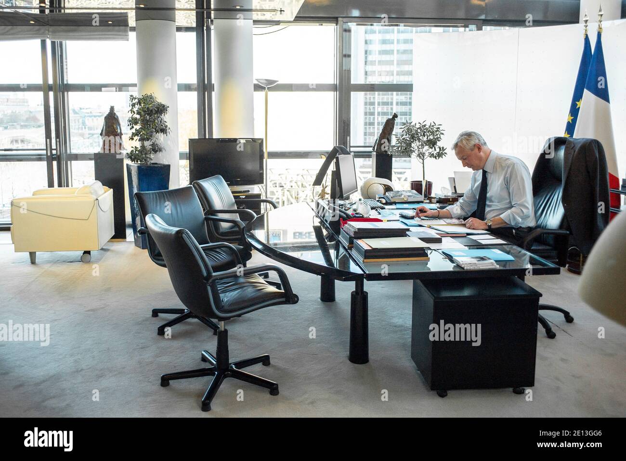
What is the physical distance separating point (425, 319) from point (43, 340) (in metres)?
2.52

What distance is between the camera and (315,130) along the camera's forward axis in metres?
7.74

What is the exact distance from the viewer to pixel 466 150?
4.01 metres

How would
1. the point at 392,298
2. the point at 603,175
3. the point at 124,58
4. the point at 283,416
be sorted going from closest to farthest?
the point at 283,416, the point at 603,175, the point at 392,298, the point at 124,58

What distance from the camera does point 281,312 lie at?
4398 mm

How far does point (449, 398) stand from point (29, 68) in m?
6.92

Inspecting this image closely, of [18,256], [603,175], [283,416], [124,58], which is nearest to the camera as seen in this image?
[283,416]

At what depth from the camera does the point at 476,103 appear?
23.8 feet

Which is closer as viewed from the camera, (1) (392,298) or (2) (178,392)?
(2) (178,392)

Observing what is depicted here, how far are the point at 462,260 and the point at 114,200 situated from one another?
501 centimetres

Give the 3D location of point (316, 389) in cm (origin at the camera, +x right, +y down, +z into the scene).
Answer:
(2, 85, 307)

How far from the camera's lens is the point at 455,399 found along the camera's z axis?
291 centimetres

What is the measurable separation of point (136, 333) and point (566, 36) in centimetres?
574

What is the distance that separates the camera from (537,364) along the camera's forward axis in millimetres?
3359

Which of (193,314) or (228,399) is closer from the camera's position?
(228,399)

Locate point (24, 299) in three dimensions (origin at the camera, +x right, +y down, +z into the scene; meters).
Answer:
(-2.37, 0.56, 4.71)

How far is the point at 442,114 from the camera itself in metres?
7.39

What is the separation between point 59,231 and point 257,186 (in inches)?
90.3

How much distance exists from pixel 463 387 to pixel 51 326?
9.40ft

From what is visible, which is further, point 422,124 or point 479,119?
point 479,119

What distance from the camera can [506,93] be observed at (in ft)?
23.2

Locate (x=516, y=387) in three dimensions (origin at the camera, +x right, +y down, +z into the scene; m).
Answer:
(1.05, 0.81, 2.95)

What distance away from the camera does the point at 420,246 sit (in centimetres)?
286
